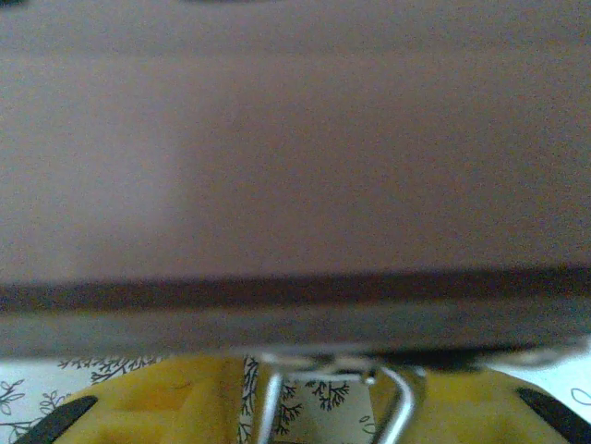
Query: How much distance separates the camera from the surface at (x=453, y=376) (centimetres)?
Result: 7.2 cm
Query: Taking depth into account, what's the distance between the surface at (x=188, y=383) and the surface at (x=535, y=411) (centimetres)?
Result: 6.1 cm
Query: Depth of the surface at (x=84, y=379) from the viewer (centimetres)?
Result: 9.7 cm
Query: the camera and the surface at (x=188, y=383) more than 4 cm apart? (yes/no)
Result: Yes
